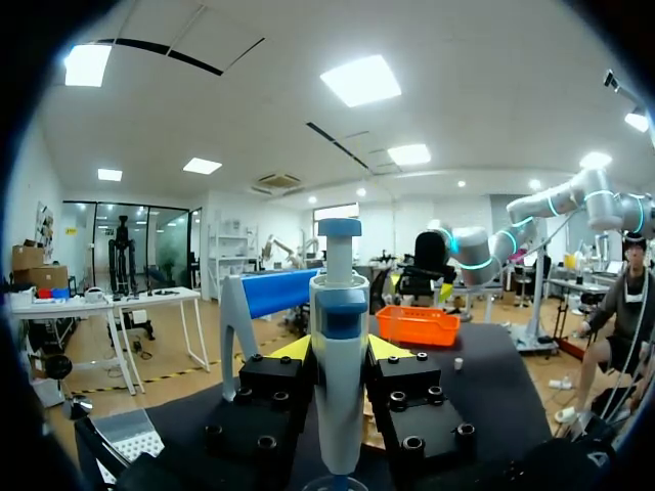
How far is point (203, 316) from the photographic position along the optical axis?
3054 millimetres

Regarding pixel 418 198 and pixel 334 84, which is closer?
pixel 334 84

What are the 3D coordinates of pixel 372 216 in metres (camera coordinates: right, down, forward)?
(0.899, -1.087, 5.792)

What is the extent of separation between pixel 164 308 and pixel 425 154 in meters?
5.476

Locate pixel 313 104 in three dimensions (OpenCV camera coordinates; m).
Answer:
(-0.270, -1.627, 1.910)

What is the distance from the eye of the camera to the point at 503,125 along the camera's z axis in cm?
176.0

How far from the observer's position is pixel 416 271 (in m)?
0.453

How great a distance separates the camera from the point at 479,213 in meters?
4.484

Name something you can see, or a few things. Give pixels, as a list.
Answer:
- pipette [339, 338]

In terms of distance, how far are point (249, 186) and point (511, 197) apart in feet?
20.945

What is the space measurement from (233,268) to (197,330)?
2.272m

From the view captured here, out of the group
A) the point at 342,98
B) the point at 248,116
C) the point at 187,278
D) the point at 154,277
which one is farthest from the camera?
the point at 187,278

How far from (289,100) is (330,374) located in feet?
8.041

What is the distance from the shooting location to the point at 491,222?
4.345 metres

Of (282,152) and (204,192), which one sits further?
(204,192)

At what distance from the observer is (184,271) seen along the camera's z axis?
4.808 meters

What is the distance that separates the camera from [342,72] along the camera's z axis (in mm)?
1347

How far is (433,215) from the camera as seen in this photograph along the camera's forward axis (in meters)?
5.016
